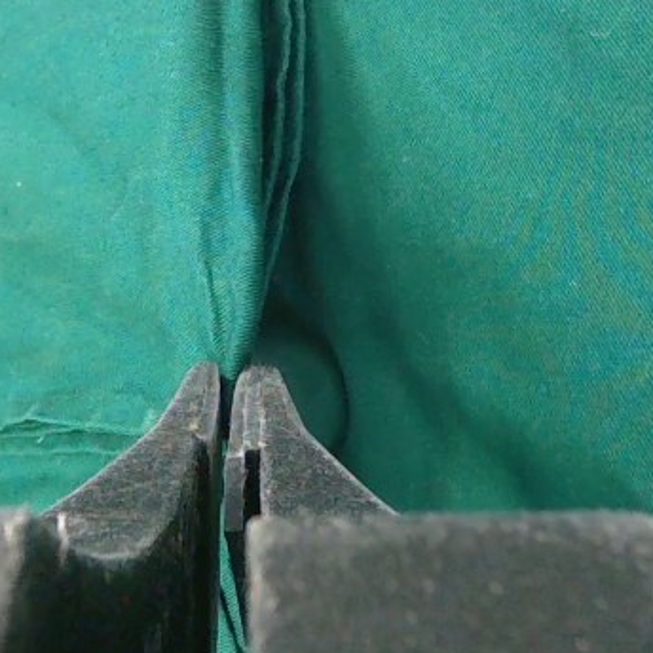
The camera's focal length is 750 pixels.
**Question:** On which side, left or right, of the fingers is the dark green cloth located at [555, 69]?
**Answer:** right

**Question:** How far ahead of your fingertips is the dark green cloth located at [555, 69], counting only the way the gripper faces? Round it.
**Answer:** 2 inches

